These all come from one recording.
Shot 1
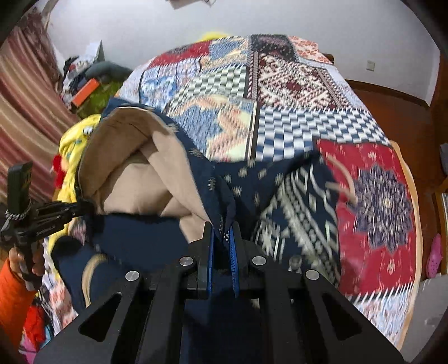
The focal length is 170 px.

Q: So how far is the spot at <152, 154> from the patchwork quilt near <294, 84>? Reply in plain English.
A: approx 0.339 meters
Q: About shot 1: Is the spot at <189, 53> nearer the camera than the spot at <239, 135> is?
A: No.
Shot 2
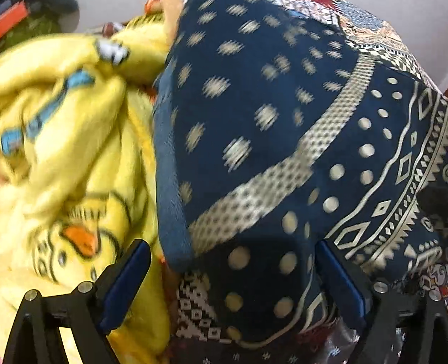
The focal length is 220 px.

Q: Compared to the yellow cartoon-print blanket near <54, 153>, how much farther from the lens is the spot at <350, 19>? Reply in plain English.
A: 0.200 meters more distance.
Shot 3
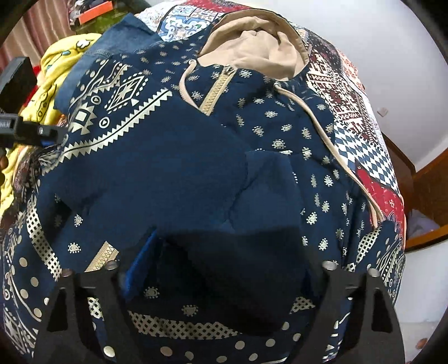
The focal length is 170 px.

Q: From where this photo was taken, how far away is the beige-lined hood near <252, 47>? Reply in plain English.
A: The beige-lined hood near <252, 47> sits about 0.167 meters away.
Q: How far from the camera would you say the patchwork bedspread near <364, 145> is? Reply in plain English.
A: Roughly 0.216 meters from the viewpoint.
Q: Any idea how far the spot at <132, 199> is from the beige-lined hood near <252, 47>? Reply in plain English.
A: About 0.219 meters apart.
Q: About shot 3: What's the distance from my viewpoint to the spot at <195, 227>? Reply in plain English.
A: The depth is 0.105 meters.
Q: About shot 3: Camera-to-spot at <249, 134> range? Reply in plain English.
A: The depth is 0.147 meters.
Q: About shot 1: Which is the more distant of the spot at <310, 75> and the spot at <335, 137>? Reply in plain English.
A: It's the spot at <310, 75>.
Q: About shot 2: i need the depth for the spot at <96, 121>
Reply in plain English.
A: About 0.126 meters from the camera.
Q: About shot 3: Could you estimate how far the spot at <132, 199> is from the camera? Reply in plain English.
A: Looks like 0.108 meters.
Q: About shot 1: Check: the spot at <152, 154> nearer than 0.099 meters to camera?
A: No.
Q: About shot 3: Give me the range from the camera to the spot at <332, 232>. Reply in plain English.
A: That's 0.119 meters.
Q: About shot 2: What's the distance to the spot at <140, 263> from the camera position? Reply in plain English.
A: I'd estimate 0.096 meters.
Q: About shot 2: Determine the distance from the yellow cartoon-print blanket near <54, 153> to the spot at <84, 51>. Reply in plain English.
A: Roughly 0.086 meters in a straight line.
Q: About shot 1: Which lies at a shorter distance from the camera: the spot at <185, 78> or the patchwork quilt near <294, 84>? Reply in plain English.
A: That's the patchwork quilt near <294, 84>.
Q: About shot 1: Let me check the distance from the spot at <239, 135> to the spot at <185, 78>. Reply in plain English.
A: ~0.355 meters
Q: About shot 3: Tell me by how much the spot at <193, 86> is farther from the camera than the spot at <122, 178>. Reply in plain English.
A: 0.038 meters, approximately.
